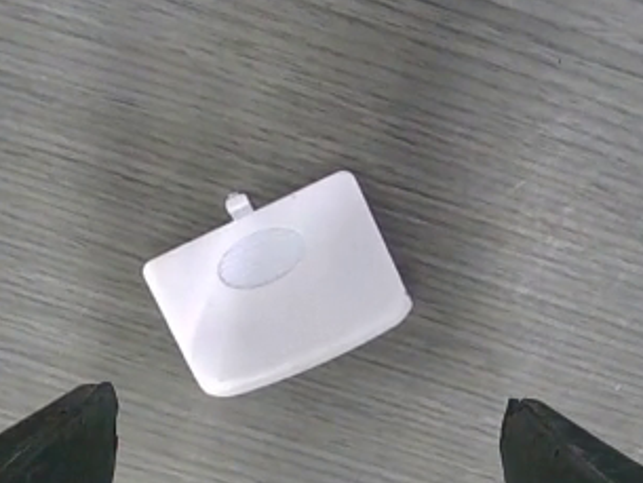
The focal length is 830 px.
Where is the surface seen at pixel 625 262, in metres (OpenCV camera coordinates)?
(0.064, 0.005, 0.175)

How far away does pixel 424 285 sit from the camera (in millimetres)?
176

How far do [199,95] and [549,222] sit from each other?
0.250 ft

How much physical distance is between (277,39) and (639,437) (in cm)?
11.8

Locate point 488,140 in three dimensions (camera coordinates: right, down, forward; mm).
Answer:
(34, -20, 169)

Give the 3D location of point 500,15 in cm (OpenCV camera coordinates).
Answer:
(3.5, -4.4, 16.4)

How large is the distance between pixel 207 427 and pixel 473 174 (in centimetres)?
8.1

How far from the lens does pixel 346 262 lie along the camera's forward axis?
17.1cm

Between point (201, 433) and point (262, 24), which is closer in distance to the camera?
point (262, 24)

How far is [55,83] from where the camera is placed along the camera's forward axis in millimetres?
168

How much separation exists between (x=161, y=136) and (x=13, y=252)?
0.04 meters

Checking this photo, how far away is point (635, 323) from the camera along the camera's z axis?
0.584 ft

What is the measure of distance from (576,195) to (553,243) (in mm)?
11

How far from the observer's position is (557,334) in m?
0.18

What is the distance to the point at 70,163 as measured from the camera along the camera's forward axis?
17.1 centimetres

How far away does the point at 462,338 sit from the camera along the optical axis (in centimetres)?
17.9

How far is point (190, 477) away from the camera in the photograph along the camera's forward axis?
7.38 inches

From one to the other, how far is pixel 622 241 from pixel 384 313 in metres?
0.05

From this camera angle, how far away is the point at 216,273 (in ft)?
0.56

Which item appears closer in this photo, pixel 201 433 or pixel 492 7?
pixel 492 7
